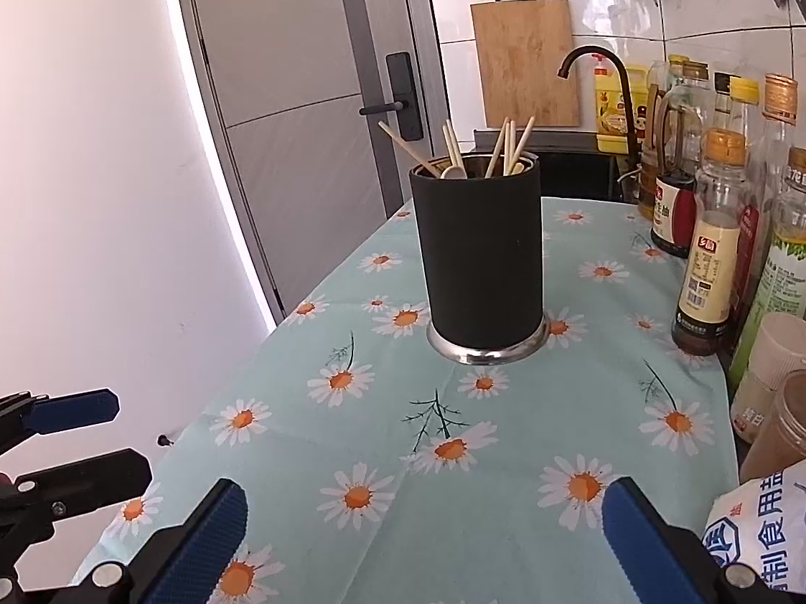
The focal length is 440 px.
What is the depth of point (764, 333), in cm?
22.6
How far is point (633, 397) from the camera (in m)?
0.329
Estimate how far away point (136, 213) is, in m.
1.224
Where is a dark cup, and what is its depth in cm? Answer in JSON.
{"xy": [481, 228], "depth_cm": 32.1}
